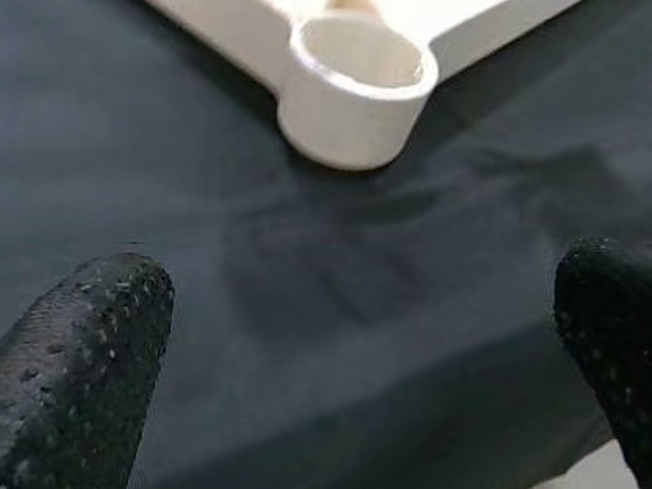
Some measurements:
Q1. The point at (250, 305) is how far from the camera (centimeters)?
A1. 18.0

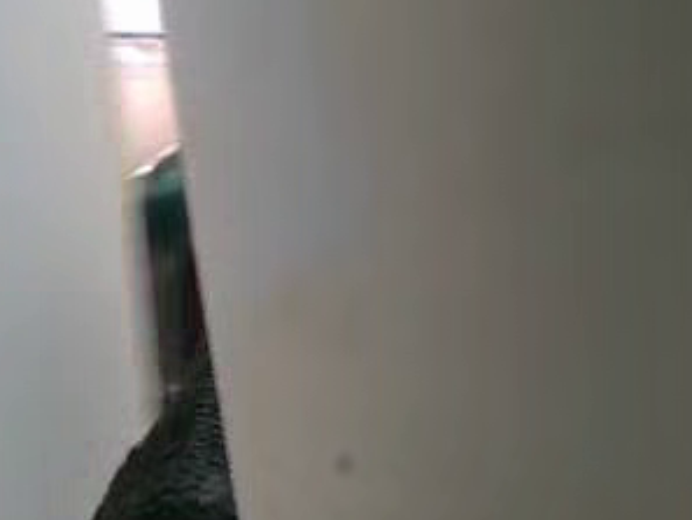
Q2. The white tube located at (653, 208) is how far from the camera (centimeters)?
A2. 4.4

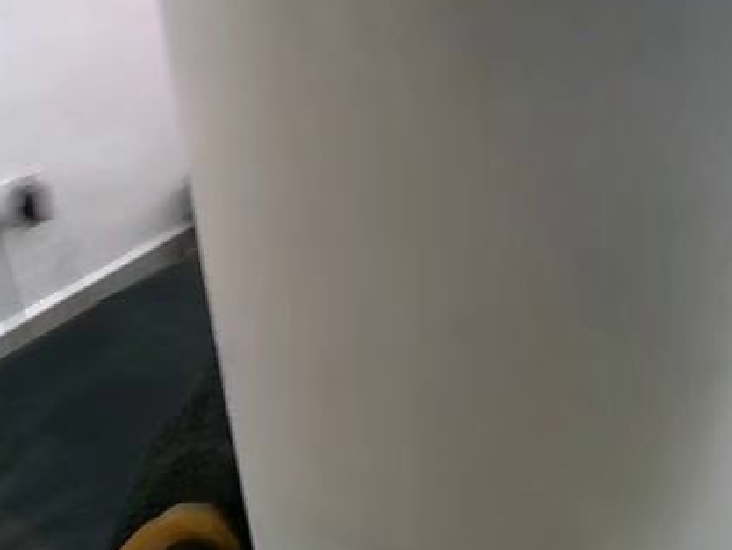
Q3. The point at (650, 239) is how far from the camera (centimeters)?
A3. 4.8

